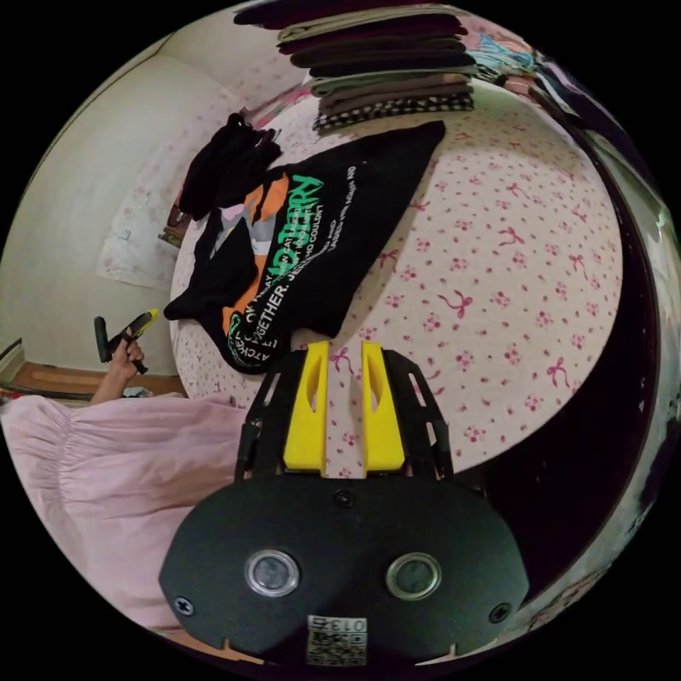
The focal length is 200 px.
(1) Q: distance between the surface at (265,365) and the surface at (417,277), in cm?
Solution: ~23.2 cm
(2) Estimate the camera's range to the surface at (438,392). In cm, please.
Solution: ~18.4 cm
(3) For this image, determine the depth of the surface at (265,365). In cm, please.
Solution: ~27.3 cm
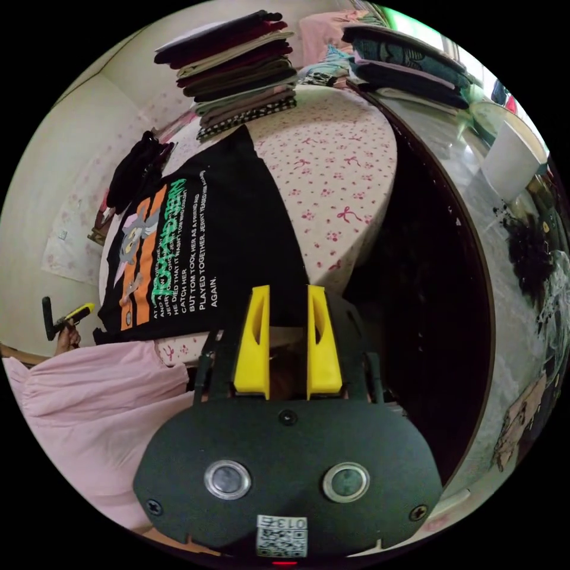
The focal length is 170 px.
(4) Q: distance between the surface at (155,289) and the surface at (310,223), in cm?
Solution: ~34.7 cm
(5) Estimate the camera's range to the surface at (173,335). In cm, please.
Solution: ~26.4 cm
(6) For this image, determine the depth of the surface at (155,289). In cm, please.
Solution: ~30.4 cm
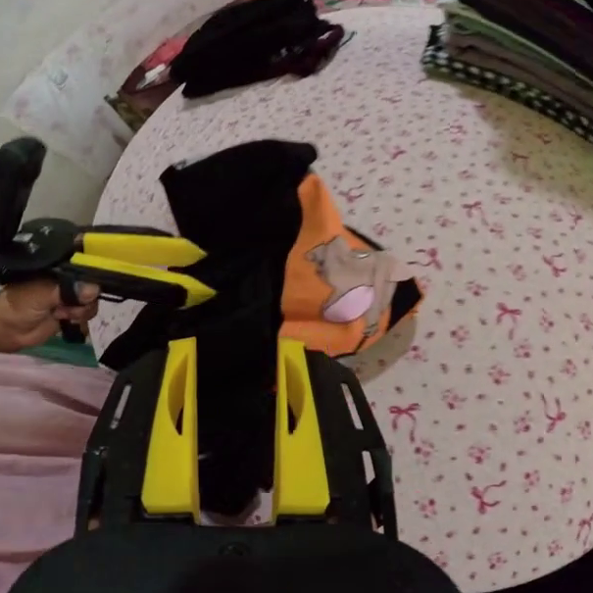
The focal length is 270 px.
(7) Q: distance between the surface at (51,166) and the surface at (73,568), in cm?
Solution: ~223.3 cm
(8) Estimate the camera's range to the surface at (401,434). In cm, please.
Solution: ~21.1 cm
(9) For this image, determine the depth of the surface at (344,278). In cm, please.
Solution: ~20.8 cm
